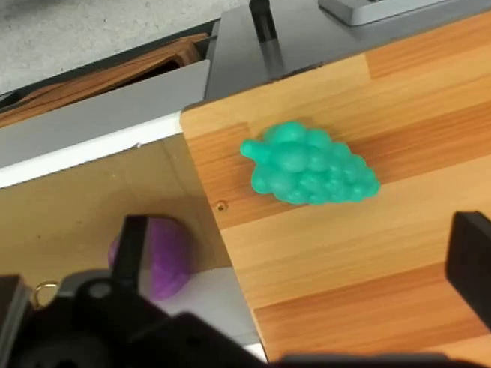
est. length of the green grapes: 6.0cm
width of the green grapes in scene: 4.1cm
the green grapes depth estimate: 27.7cm
